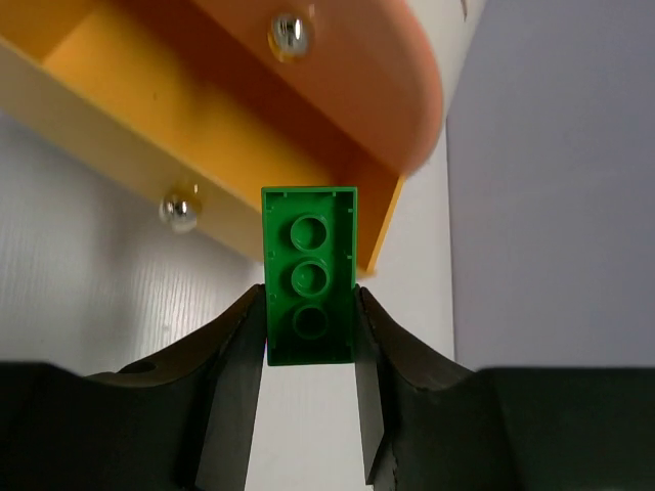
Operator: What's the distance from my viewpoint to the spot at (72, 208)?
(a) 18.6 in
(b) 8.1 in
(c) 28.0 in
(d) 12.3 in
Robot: (d) 12.3 in
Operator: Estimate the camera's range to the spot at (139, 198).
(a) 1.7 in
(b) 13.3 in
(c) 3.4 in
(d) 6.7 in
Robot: (b) 13.3 in
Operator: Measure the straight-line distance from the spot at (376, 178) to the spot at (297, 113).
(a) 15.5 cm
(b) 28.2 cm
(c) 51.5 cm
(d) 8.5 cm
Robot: (d) 8.5 cm
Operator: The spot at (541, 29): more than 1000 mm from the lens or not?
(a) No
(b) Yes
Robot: (a) No
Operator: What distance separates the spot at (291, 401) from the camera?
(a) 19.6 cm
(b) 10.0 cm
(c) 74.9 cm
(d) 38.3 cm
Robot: (d) 38.3 cm
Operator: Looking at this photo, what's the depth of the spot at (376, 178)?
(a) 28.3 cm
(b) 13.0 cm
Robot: (a) 28.3 cm
